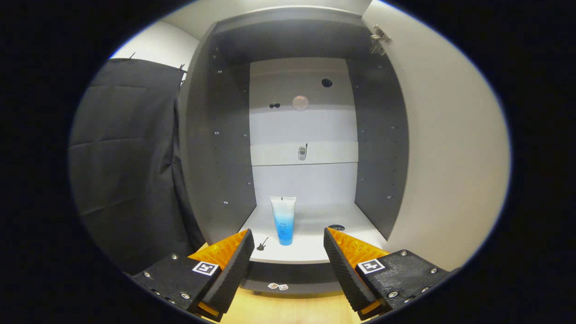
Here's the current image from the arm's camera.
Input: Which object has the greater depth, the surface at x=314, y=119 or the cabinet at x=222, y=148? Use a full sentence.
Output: Between the surface at x=314, y=119 and the cabinet at x=222, y=148, the more distant from the lens is the surface at x=314, y=119.
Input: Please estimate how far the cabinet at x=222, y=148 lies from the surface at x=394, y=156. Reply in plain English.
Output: Straight-line distance, the cabinet at x=222, y=148 to the surface at x=394, y=156: 33.5 cm.
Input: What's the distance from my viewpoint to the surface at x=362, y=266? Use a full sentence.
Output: From the viewpoint of this photo, the surface at x=362, y=266 is 5.9 cm away.
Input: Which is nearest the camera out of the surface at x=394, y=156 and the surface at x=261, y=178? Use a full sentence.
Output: Checking the surface at x=394, y=156 against the surface at x=261, y=178, the one with less depth is the surface at x=394, y=156.
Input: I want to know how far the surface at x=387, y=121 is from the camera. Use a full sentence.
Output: Seen from the camera, the surface at x=387, y=121 lies at a depth of 24.6 cm.
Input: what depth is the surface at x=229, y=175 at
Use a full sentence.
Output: The distance from the camera to the surface at x=229, y=175 is 31.6 cm.
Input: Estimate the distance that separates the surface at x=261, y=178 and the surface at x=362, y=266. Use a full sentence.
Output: The distance of the surface at x=261, y=178 from the surface at x=362, y=266 is about 43.2 cm.
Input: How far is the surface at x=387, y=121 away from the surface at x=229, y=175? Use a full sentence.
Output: The surface at x=229, y=175 lies at a distance from the surface at x=387, y=121 of about 35.6 cm.
